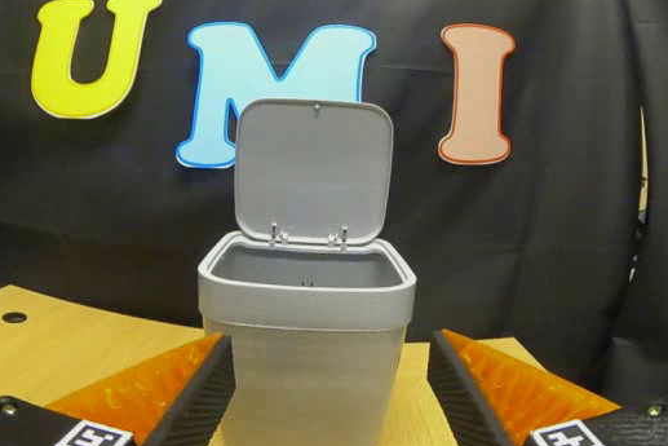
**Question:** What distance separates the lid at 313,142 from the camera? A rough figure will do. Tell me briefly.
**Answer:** I'd estimate 492 millimeters.

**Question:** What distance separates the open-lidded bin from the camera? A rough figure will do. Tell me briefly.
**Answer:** I'd estimate 522 millimeters.

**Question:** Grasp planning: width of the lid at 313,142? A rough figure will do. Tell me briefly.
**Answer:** Around 191 millimeters, I'd say.

